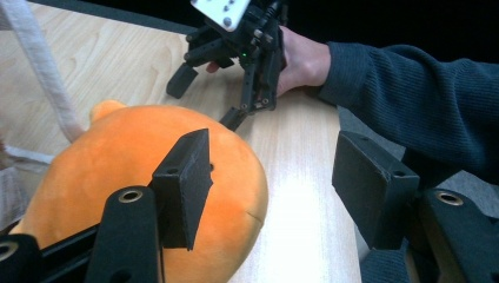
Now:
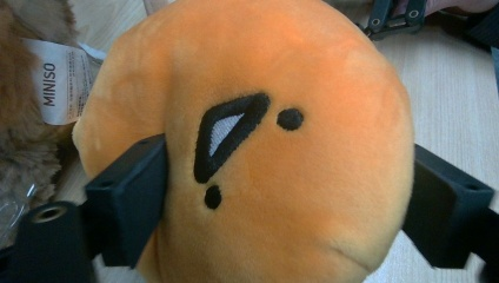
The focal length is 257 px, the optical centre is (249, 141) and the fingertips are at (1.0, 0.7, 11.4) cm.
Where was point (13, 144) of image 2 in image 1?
out of view
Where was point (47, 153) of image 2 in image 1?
out of view
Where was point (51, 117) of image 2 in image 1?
out of view
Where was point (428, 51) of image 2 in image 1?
[295, 111]
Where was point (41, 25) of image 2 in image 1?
out of view
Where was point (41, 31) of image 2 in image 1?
out of view
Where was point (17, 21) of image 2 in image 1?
out of view
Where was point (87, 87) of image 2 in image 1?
[18, 195]
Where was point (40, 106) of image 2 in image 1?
out of view
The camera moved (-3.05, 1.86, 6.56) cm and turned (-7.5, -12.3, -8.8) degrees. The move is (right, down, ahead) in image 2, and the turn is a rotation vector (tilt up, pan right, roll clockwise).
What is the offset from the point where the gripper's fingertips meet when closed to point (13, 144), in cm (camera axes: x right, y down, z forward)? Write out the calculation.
Match in image 1: out of view, so can't triangulate
Depth ≈ 10.9 cm
Right of the camera = (x − centre x) × depth ÷ focal length = (13 − 249) × 10.9 ÷ 257 = -10.0 cm
Down from the camera = (y − centre y) × depth ÷ focal length = (144 − 141) × 10.9 ÷ 257 = 0.1 cm
Offset = (right, down, depth) − fingertips = (-10.0, 0.1, 10.9) − (1.0, 0.7, 11.4) = (-11.0, -0.6, -0.5) cm
Between the fingers? no
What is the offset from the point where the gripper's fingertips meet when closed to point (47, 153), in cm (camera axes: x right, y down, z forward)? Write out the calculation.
Match in image 1: out of view, so can't triangulate
Depth ≈ 12.6 cm
Right of the camera = (x − centre x) × depth ÷ focal length = (47 − 249) × 12.6 ÷ 257 = -9.9 cm
Down from the camera = (y − centre y) × depth ÷ focal length = (153 − 141) × 12.6 ÷ 257 = 0.6 cm
Offset = (right, down, depth) − fingertips = (-9.9, 0.6, 12.6) − (1.0, 0.7, 11.4) = (-10.9, -0.1, 1.2) cm
Between the fingers? no
